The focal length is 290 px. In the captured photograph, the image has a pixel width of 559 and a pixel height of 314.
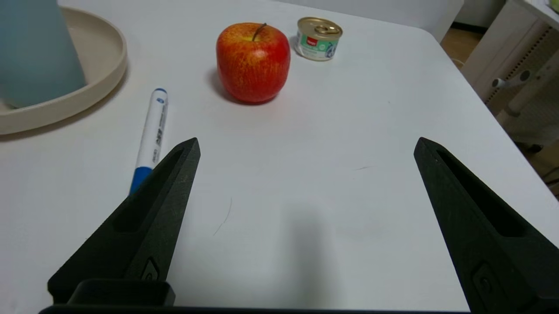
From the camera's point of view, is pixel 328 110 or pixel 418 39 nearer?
pixel 328 110

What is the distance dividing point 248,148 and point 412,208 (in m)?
0.16

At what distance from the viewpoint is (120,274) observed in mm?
65

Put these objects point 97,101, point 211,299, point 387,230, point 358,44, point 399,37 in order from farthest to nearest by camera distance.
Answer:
point 399,37 → point 358,44 → point 97,101 → point 387,230 → point 211,299

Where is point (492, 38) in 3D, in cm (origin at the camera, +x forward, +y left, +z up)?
(128.1, -95.7, 55.8)

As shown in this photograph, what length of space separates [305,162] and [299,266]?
0.10 metres

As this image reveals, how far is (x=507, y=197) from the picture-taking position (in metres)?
0.29

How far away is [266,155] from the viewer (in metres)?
0.27

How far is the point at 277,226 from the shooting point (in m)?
0.22

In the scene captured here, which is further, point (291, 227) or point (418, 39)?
point (418, 39)

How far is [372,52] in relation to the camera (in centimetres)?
45.8

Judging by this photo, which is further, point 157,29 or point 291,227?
point 157,29

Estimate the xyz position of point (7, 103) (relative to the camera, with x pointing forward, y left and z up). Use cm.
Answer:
(25.3, 24.5, 5.1)

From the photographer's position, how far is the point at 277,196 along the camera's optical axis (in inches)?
9.42

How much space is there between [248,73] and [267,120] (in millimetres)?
52

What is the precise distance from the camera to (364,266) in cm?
21.0

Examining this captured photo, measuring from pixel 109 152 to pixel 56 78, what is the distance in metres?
0.08

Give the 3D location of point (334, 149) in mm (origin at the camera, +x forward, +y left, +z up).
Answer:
(291, -54, 12)

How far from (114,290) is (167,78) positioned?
30.3 centimetres

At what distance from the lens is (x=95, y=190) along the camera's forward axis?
0.21 metres

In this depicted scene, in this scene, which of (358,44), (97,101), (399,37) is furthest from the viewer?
(399,37)

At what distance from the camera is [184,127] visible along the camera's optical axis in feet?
0.90

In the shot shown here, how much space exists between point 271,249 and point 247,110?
0.16m
